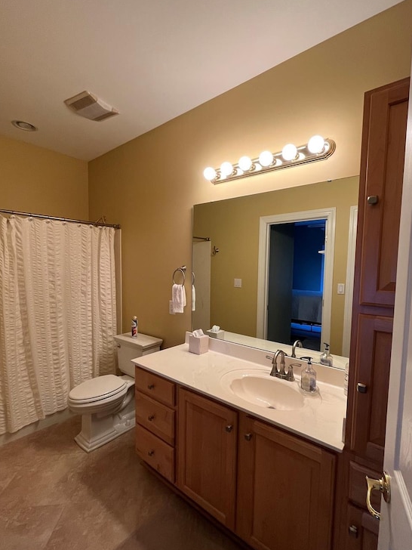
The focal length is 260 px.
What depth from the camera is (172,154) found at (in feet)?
7.42

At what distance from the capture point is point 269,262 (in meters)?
1.68

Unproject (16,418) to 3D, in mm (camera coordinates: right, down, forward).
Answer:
(-1555, 1184, 2139)

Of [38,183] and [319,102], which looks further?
[38,183]

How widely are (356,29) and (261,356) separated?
1.86 meters

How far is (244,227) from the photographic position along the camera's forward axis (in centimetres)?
179

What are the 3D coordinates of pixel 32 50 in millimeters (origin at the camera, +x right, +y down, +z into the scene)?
(-1006, -1299, 1614)

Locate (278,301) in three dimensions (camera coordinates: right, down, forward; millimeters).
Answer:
(470, 173, 1649)

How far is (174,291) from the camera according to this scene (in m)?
2.07

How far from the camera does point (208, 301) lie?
79.1 inches

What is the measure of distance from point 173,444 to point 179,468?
0.13m

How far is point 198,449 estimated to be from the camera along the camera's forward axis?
1.36 m

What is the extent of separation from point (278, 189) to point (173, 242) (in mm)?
992

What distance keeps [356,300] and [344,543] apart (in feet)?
2.94

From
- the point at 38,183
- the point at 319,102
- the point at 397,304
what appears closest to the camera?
the point at 397,304

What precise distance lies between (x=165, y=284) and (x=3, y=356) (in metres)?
1.38

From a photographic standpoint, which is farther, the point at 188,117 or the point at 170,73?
the point at 188,117

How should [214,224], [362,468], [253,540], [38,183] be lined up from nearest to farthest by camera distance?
1. [362,468]
2. [253,540]
3. [214,224]
4. [38,183]

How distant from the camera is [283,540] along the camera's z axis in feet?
3.41

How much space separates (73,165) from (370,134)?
3088 mm

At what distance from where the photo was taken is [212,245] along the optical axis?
1.98 metres

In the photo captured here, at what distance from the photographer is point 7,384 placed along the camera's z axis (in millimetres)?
2097
